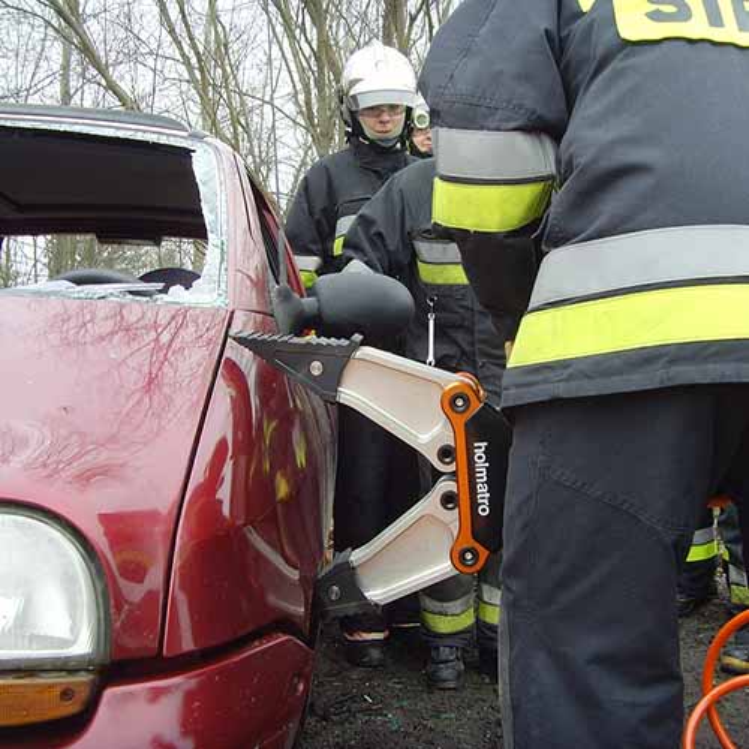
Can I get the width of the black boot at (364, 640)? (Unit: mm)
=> Best guess: 120 millimeters.
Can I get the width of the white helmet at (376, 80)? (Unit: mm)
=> Best guess: 238 millimeters.
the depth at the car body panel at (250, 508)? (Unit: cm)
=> Close to 227.6 centimeters.
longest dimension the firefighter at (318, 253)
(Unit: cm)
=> 192.4 centimeters.
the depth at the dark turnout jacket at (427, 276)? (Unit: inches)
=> That's 142.2 inches.
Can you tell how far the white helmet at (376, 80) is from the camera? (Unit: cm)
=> About 421.2 centimeters from the camera.
